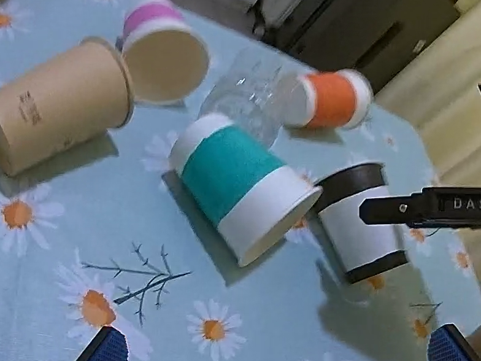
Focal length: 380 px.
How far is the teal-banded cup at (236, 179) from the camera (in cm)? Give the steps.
Physical size: about 5.9 cm
Endpoints: (204, 214), (266, 149)
Size in the image = sqrt((266 - 204)^2 + (214 - 149)^2) = 90 px
Depth = focal length * physical size / size in the image = 380 * 5.9 / 90 = 24.9 cm
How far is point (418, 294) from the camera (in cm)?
39.0
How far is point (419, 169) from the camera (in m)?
0.559
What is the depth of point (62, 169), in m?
0.219
